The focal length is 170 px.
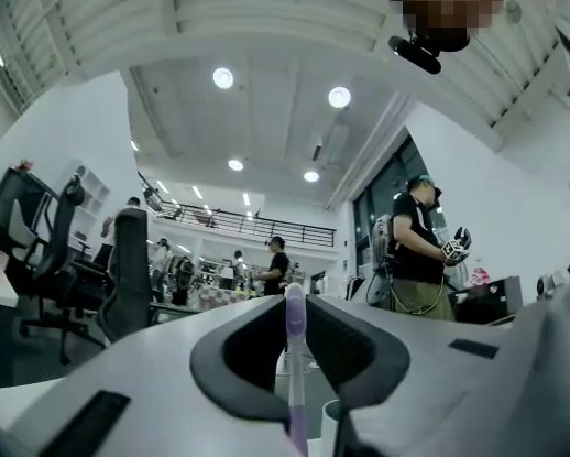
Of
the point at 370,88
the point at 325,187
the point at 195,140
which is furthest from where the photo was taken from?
the point at 325,187

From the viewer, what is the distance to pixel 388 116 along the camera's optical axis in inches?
131.33

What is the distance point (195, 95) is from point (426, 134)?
647.1cm

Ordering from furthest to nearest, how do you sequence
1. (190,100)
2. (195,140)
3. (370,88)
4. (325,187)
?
(325,187) → (195,140) → (190,100) → (370,88)

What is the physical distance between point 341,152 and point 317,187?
2.125 meters

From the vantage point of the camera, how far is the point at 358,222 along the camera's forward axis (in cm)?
588.0

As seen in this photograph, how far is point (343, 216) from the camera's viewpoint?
6539 millimetres

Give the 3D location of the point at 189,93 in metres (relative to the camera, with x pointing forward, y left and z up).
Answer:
(3.954, 3.096, 4.204)

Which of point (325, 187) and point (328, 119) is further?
point (325, 187)

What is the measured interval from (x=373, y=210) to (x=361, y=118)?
9.719 feet

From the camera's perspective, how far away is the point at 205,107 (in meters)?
4.462

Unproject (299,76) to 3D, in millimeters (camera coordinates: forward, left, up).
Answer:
(3490, -353, 4107)

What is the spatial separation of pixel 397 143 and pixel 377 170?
1.076m

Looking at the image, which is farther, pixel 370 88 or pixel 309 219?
pixel 309 219

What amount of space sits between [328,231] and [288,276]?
523.5 centimetres

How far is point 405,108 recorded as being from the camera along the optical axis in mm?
3011

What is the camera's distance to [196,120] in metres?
4.913

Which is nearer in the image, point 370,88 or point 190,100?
point 370,88

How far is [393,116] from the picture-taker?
3.299 metres

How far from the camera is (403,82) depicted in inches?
37.88

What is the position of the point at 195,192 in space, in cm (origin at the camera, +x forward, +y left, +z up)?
(769.7, 447.7, 174.8)

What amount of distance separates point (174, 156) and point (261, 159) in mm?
4200

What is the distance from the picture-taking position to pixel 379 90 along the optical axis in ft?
10.801
